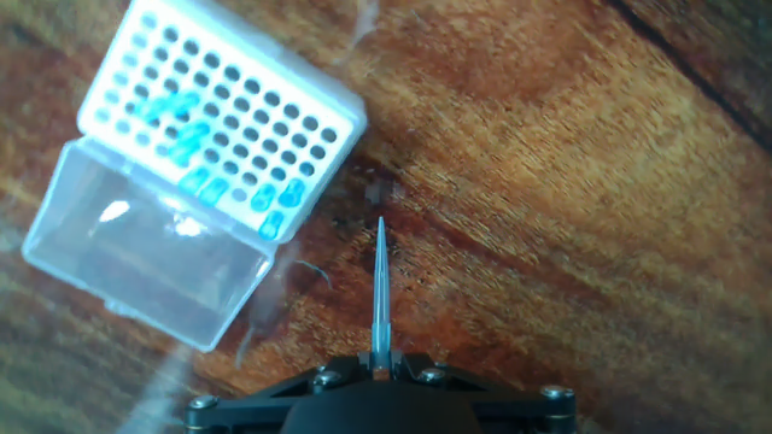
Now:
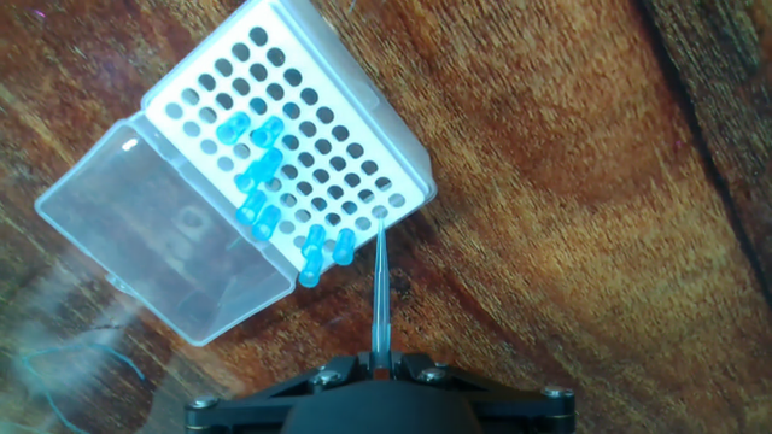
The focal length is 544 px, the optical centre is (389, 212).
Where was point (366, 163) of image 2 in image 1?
[286, 108]
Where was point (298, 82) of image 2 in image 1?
[198, 51]
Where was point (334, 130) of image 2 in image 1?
[246, 85]
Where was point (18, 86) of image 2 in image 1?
out of view
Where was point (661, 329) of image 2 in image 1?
[660, 206]
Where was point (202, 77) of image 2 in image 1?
[115, 76]
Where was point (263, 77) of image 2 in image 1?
[166, 57]
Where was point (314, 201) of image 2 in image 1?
[254, 162]
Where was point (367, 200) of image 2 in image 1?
[302, 145]
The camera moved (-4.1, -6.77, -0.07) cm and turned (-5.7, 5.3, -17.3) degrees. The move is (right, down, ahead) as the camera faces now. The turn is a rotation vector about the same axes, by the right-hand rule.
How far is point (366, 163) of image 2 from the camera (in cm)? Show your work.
Same point in image 1: (286, 108)
Lens distortion: small
Corrected for the turn = (286, 108) rotated by (5.7, -5.3, 17.3) degrees = (276, 14)
Parallax in y = 14 − 163 = -149 px
Pixels from centre = 14 − 212 = -198 px
Depth = (focal length × move down − pixels from centre × move ahead) ÷ parallax = (544 × (-6.77) − (-198) × (-0.07)) ÷ (-149) = (-3682.88 − 13.86) ÷ (-149) = -3696.74 ÷ (-149) = 24.8 cm
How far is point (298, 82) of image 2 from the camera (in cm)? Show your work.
Same point in image 1: (198, 51)
Lens distortion: small
Corrected for the turn = (198, 51) rotated by (5.7, -5.3, 17.3) degrees = (201, -78)
Parallax in y = -78 − 82 = -160 px
Pixels from centre = -78 − 212 = -290 px
Depth = (focal length × move down − pixels from centre × move ahead) ÷ parallax = (544 × (-6.77) − (-290) × (-0.07)) ÷ (-160) = (-3682.88 − 20.3) ÷ (-160) = -3703.18 ÷ (-160) = 23.1 cm
